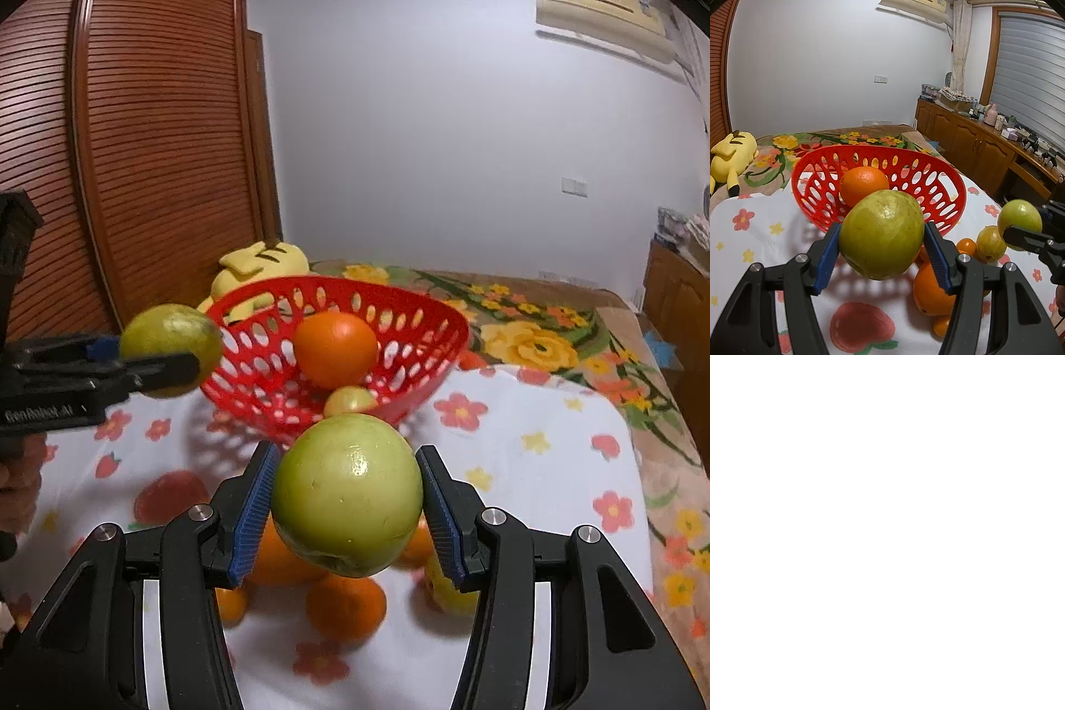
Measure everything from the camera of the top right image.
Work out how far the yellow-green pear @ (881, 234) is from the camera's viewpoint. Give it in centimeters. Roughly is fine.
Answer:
9 centimeters
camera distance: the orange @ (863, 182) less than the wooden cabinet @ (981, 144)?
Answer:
yes
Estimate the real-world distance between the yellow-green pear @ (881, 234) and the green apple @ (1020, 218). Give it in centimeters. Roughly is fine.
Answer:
13 centimeters
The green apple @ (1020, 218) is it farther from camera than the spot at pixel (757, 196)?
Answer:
no
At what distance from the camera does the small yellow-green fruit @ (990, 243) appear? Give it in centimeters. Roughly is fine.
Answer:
21 centimeters
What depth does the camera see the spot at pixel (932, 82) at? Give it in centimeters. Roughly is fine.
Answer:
209 centimeters
